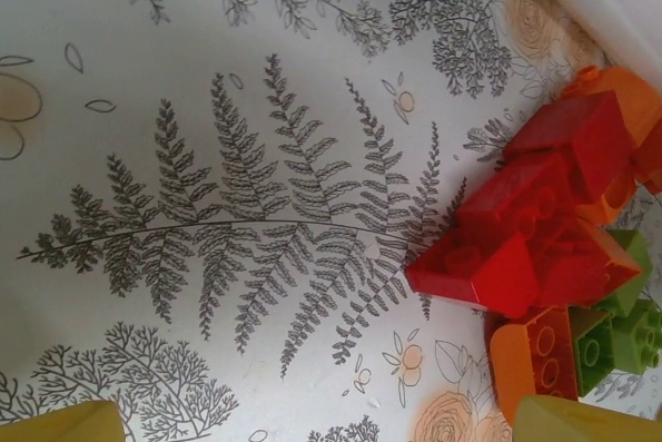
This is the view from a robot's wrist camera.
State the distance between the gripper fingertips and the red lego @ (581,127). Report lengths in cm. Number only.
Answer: 15.8
